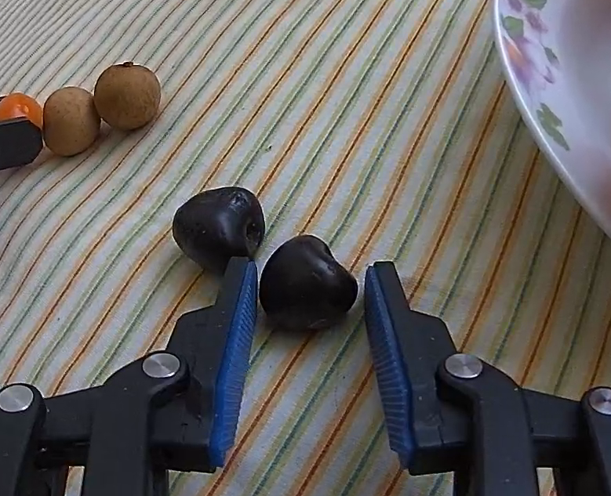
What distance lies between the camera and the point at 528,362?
0.372ft

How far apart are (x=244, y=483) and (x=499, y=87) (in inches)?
5.65

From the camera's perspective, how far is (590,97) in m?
0.126

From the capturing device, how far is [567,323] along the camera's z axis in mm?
115

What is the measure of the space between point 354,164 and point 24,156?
12.5 centimetres

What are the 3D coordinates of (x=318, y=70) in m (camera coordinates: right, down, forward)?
(0.005, -0.063, 0.165)

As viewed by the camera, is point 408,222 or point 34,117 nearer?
point 408,222

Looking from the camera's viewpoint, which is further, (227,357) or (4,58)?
(4,58)

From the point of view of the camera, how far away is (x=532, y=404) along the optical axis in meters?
0.076

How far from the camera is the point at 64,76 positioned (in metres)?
0.193

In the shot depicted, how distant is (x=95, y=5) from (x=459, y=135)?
19.7cm

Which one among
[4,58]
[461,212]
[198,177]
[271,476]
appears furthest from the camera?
[4,58]

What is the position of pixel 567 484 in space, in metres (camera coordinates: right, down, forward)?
(0.044, 0.043, 0.068)

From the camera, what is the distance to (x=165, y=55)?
0.186m

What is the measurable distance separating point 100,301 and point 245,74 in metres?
0.097

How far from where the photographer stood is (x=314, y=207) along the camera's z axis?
0.144 metres

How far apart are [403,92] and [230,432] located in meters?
0.123

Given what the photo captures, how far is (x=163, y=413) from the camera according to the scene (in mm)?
75

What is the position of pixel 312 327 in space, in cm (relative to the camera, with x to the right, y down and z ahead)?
(0.2, 2.0, 12.3)

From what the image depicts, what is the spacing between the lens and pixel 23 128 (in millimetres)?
157

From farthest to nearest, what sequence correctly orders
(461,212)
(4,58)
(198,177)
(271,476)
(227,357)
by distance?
(4,58)
(198,177)
(461,212)
(271,476)
(227,357)

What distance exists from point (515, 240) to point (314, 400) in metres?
0.069

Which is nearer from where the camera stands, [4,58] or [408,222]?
[408,222]
